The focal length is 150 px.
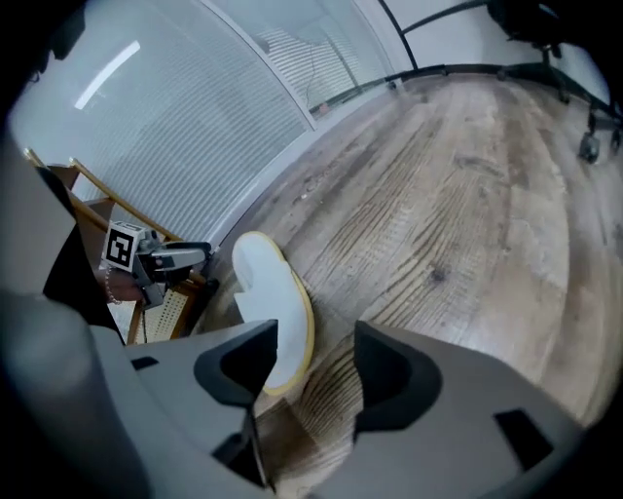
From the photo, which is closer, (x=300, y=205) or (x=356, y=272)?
(x=356, y=272)

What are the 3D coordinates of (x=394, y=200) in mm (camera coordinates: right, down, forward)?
(124, -74, 203)

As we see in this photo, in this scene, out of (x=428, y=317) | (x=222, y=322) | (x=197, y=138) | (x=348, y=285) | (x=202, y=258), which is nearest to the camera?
(x=428, y=317)

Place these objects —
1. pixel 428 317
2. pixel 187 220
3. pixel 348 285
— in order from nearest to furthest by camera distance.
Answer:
pixel 428 317
pixel 348 285
pixel 187 220

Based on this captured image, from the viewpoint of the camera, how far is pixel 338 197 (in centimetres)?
27.9

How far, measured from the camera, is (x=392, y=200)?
8.06 inches

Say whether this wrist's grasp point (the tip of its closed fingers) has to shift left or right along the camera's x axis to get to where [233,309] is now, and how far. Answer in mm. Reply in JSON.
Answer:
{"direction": "left", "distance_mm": 168}

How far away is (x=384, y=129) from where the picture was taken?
0.340 meters

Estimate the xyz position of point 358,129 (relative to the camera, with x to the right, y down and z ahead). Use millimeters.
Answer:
(163, -432, 434)

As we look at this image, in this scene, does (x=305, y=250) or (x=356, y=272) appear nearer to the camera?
(x=356, y=272)

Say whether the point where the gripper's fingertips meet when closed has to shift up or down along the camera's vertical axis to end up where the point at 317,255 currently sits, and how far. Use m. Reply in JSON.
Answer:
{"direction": "up", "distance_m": 0.041}

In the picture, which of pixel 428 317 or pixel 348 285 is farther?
pixel 348 285

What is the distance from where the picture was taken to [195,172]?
456 millimetres

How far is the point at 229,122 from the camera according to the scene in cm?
43.9

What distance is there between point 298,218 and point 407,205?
21.3 centimetres

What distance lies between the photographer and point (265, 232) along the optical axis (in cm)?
37.2

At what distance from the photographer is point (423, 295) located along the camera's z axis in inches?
4.93

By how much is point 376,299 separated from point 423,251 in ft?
0.255

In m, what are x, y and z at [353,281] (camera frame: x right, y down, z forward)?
(0.050, 0.041, 0.177)

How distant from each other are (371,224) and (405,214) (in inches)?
1.96

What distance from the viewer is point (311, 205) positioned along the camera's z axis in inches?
12.38

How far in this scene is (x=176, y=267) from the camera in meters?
0.196

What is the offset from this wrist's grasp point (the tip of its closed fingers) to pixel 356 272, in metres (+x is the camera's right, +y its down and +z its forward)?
(0.062, -0.023, 0.074)

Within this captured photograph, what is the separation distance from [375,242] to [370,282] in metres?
0.055

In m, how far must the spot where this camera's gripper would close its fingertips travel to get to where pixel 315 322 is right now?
0.081

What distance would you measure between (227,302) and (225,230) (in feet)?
1.312

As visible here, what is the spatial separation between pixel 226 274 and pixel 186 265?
18.7cm
